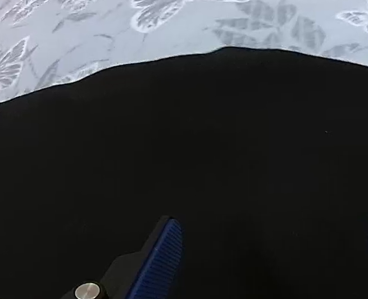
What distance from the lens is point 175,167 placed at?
0.19m

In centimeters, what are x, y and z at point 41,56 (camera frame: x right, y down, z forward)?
(-16.8, -10.0, 36.7)

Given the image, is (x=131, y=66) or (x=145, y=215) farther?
(x=131, y=66)

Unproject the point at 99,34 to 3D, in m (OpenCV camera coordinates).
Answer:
(-0.096, -0.120, 0.357)

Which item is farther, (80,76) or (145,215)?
(80,76)

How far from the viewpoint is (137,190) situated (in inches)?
7.41

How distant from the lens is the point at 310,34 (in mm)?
260

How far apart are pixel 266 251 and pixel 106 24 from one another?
31.2cm

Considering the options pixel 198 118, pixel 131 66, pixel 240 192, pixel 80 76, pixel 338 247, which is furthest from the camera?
pixel 80 76

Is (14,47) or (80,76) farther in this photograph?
(14,47)

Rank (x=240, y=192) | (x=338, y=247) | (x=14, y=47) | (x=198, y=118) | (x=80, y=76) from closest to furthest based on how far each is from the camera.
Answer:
(x=338, y=247)
(x=240, y=192)
(x=198, y=118)
(x=80, y=76)
(x=14, y=47)

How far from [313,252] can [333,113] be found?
0.266ft

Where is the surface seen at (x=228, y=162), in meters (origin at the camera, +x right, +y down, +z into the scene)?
(0.023, 0.007, 0.181)

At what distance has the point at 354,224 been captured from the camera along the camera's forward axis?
142mm

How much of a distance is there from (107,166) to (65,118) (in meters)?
0.06

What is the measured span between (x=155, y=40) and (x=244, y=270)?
0.23 meters

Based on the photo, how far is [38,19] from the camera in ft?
1.48

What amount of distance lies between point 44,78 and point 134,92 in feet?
0.50

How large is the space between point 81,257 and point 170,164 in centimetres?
7.1

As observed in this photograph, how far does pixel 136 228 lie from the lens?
17.5 centimetres

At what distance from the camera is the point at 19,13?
0.50 m

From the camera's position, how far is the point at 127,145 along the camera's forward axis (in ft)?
0.68

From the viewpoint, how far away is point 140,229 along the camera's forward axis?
174 millimetres
